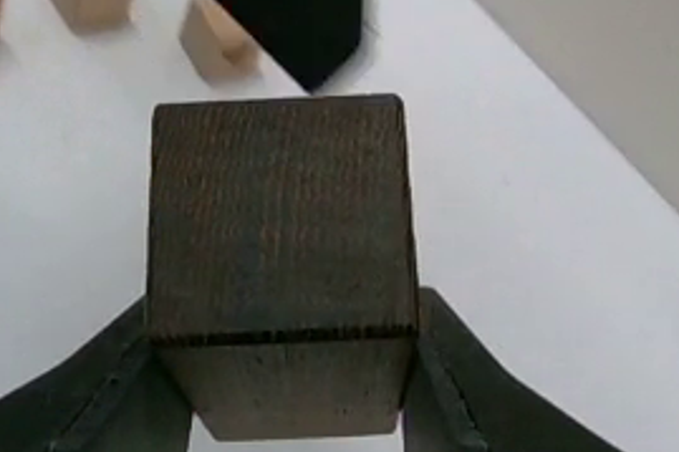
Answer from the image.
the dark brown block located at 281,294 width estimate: 30 mm
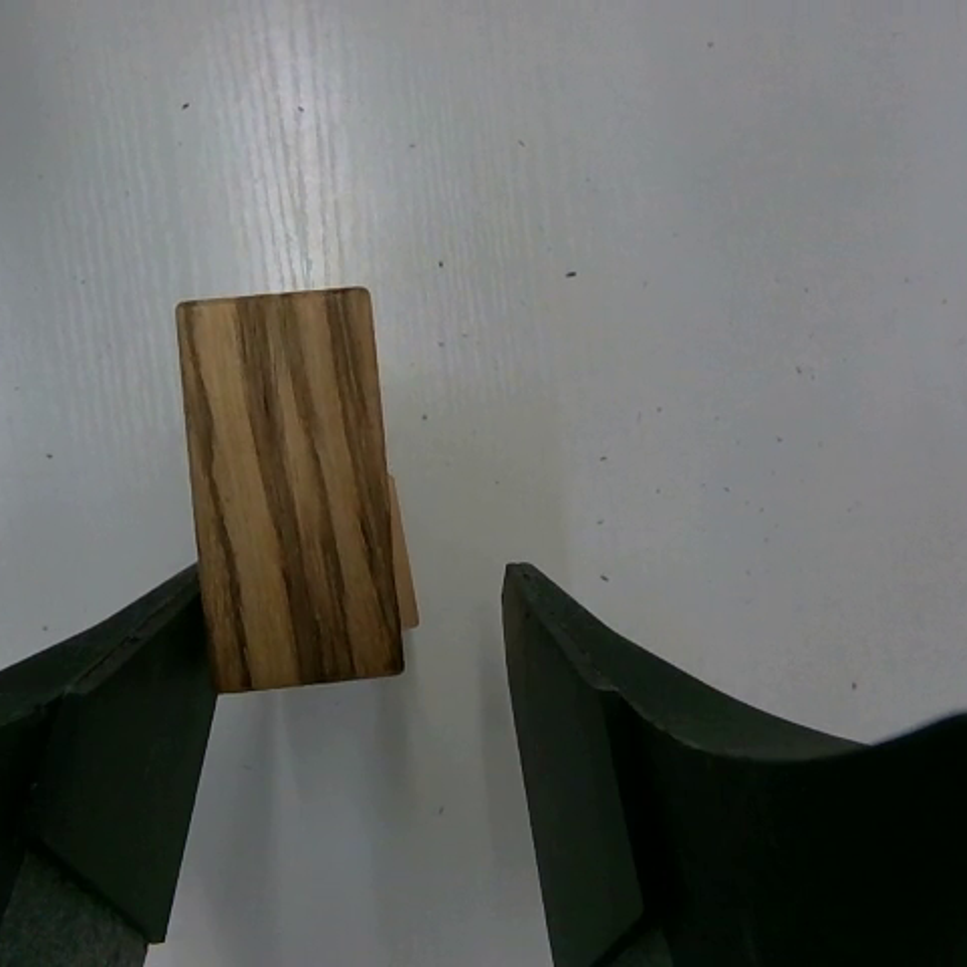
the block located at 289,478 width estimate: 29 mm
